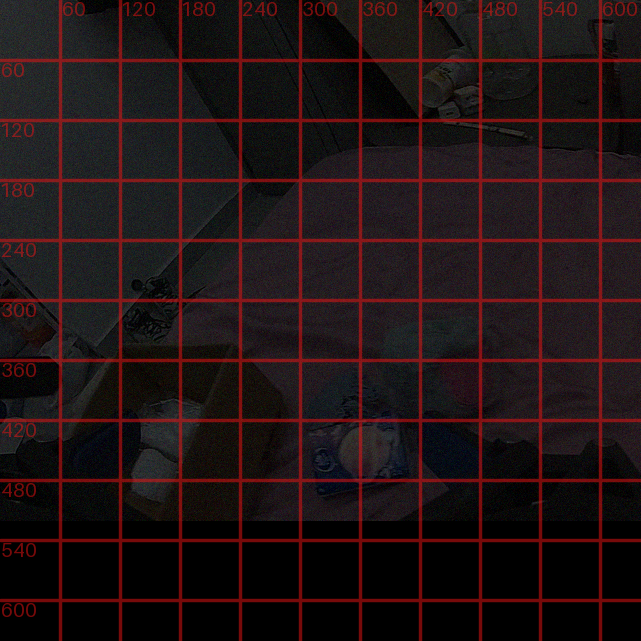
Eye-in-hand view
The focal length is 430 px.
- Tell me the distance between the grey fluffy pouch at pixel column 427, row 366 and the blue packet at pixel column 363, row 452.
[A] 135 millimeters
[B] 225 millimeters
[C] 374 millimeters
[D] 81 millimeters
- [D] 81 millimeters
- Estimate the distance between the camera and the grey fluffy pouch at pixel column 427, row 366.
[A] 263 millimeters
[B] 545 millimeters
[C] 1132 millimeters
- [A] 263 millimeters
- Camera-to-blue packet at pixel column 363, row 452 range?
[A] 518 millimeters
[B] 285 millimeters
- [B] 285 millimeters
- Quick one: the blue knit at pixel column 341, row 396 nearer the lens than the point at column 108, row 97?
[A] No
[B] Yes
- [B] Yes
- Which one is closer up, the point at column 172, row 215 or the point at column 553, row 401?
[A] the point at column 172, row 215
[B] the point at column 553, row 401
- [B] the point at column 553, row 401
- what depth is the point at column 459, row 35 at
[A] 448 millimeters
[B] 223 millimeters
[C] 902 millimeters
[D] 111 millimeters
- [C] 902 millimeters
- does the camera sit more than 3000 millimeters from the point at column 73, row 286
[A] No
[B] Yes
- [A] No
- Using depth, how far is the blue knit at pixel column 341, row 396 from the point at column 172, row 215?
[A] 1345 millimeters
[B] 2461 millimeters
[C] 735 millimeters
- [A] 1345 millimeters
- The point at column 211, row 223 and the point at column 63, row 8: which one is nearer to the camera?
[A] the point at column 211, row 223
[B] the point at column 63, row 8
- [B] the point at column 63, row 8
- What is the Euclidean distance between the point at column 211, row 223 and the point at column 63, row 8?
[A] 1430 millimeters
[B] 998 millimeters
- [B] 998 millimeters
